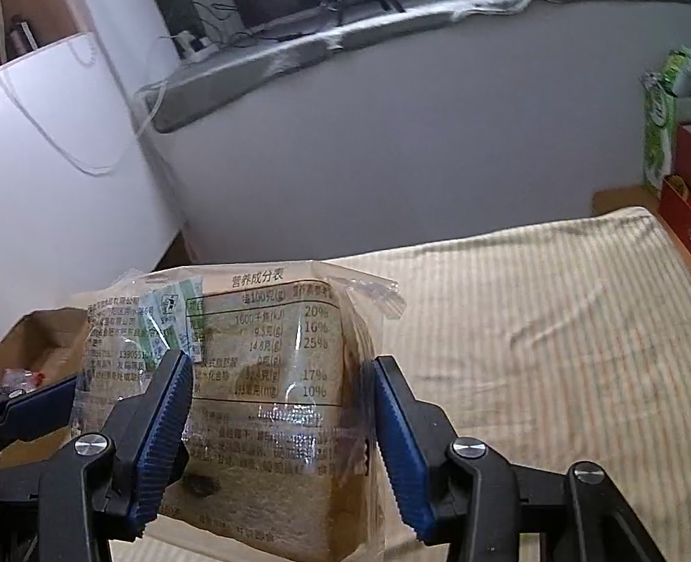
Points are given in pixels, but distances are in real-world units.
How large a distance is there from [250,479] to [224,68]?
32.06 inches

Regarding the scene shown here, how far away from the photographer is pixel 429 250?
0.444 meters

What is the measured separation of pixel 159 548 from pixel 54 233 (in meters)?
0.561

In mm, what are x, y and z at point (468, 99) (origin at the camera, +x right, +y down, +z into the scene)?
(242, -334, 741)

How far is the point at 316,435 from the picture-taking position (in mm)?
98

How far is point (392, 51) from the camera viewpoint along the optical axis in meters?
0.695

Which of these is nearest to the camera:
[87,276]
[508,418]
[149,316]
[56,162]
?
[149,316]

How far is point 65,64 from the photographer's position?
61.0cm

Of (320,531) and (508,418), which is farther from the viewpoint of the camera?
(508,418)

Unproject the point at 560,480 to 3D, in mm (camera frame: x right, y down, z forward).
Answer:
(48, 43, 78)

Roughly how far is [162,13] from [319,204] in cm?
76.5

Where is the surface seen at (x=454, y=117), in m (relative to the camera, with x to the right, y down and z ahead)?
(0.217, -0.306, 0.768)

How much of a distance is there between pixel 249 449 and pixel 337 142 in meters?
0.786

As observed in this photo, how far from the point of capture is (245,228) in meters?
0.977

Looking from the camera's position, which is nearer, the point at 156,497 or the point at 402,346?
the point at 156,497

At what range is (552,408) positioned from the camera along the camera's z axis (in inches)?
10.81

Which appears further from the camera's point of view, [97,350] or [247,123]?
[247,123]

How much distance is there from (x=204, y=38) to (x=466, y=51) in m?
0.801

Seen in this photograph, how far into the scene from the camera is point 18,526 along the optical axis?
0.055m

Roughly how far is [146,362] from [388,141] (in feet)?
2.500

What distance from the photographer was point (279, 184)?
896 millimetres

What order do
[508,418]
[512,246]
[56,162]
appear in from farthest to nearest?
[56,162] > [512,246] > [508,418]

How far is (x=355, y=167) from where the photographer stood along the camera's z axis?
0.857 metres
